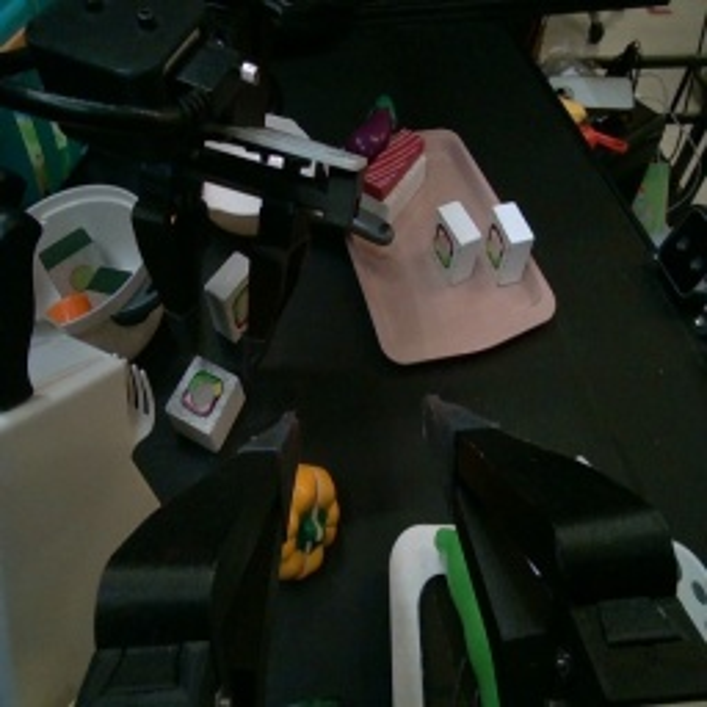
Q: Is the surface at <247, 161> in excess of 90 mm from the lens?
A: Yes.
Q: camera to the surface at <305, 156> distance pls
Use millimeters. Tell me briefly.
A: 188 mm, roughly.
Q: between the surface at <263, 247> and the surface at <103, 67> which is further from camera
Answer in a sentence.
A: I'd go with the surface at <263, 247>.
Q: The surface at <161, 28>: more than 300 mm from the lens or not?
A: No.
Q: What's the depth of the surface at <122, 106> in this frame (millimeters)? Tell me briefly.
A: Roughly 150 mm.
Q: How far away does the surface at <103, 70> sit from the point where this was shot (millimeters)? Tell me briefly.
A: Roughly 143 mm.
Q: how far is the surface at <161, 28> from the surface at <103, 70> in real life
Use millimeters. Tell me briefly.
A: Somewhere around 24 mm.
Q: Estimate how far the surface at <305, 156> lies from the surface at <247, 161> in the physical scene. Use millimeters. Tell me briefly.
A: Just about 26 mm.
